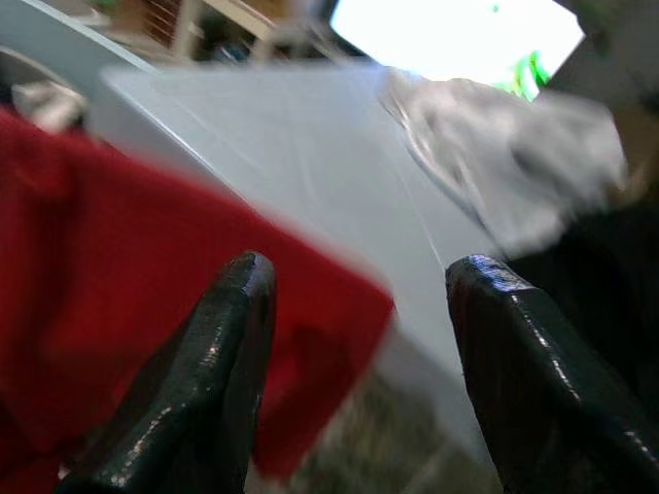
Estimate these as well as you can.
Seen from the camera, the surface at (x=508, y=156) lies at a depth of 418 mm.
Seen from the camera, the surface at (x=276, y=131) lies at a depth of 360 mm.
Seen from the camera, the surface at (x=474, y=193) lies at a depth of 436 mm.
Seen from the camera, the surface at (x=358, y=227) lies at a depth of 313 mm.
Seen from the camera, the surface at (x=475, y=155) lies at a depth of 437 mm.
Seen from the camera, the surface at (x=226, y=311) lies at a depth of 69 mm.
